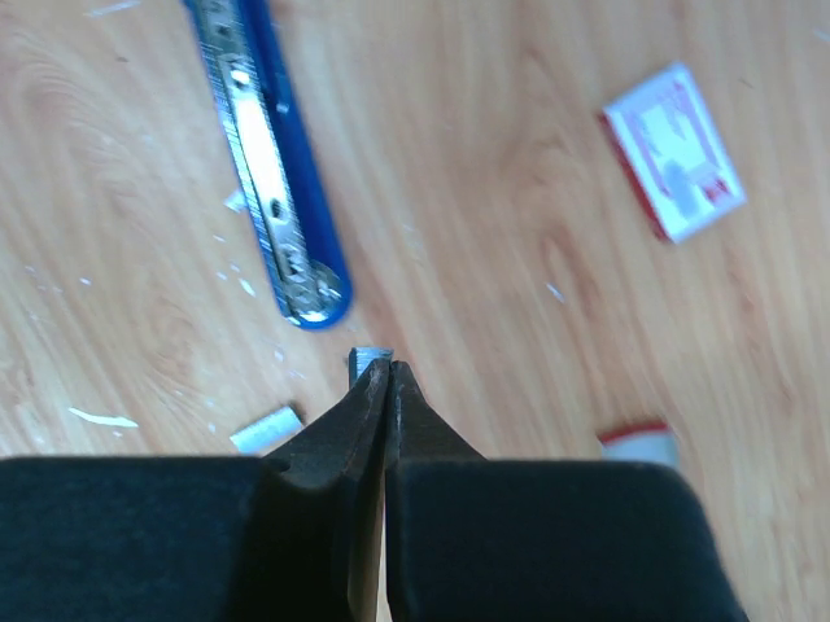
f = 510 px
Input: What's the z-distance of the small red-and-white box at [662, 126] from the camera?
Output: Approximately 22 cm
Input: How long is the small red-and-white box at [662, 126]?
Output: Approximately 7 cm
